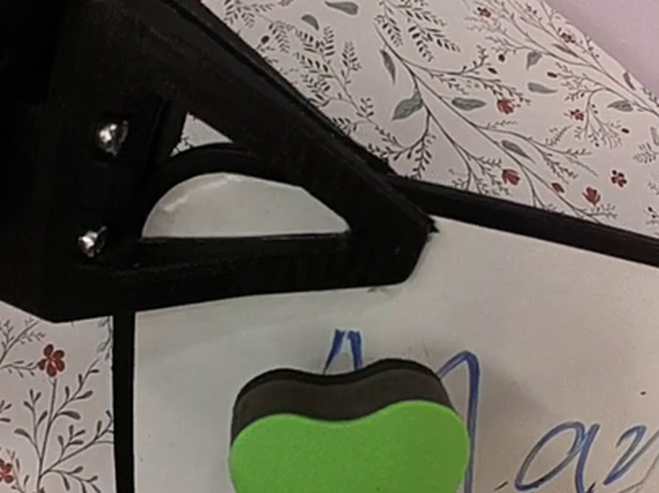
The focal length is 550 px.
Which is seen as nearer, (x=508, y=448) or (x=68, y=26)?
(x=68, y=26)

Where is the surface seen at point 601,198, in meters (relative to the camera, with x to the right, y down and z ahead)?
(0.223, -0.039, 0.416)

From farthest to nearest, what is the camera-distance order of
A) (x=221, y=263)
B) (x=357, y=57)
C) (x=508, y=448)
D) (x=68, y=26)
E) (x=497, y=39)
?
1. (x=497, y=39)
2. (x=357, y=57)
3. (x=508, y=448)
4. (x=221, y=263)
5. (x=68, y=26)

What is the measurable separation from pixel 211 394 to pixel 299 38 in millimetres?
389

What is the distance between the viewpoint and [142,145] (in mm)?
101

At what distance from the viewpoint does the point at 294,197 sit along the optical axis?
4.41 inches

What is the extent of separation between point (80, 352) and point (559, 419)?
0.930 ft

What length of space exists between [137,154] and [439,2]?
0.480 m

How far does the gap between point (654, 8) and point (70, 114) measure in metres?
0.552

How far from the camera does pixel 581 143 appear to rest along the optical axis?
440 mm

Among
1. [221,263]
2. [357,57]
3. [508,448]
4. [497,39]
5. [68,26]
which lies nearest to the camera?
[68,26]

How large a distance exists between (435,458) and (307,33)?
43.7 centimetres

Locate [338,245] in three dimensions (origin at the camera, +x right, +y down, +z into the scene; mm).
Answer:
(2, 0, 109)

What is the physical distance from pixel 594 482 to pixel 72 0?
0.544 feet

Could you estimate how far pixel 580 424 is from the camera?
126 millimetres

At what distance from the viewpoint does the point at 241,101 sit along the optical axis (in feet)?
0.297

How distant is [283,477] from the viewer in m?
0.078

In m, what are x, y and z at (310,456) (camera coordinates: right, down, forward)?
(-0.003, 0.031, 0.078)

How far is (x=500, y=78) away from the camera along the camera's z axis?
18.20 inches

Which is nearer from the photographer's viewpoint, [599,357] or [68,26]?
[68,26]

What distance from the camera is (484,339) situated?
12.0 cm

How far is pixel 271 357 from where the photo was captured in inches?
4.92

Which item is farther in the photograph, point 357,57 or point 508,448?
point 357,57
